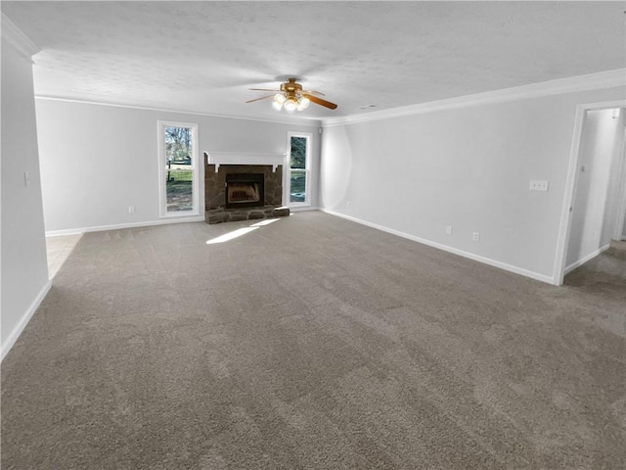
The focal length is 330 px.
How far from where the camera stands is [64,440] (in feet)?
5.49

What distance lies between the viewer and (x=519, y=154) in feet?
14.0

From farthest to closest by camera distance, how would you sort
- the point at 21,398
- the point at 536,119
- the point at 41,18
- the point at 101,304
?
the point at 536,119 → the point at 101,304 → the point at 41,18 → the point at 21,398

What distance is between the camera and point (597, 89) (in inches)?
139

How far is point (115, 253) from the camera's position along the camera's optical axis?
15.6 feet

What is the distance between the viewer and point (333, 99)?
17.0 ft

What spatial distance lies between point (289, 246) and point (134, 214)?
3.20 m

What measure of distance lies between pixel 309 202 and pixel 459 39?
20.3 feet

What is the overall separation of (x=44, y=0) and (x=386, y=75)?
9.83 ft

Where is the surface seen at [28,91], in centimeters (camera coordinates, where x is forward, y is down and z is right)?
(301, -129, -256)

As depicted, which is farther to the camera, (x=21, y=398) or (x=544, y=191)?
(x=544, y=191)

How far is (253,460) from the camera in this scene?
1.59m

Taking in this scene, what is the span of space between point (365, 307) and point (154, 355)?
6.11 ft

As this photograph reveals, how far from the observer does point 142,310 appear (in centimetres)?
307

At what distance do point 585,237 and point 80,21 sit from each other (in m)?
6.30

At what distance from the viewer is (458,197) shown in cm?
514

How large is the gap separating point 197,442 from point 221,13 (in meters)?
2.58

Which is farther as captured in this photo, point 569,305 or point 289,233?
point 289,233

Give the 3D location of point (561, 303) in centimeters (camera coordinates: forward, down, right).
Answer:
(351, 71, 262)

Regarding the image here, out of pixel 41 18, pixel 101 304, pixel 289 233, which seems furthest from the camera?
pixel 289 233

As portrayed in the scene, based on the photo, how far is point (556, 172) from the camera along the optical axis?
3.95 meters

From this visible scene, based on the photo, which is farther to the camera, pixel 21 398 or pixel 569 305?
pixel 569 305

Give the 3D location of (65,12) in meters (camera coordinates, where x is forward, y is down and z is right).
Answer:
(2.28, -1.52, -1.69)
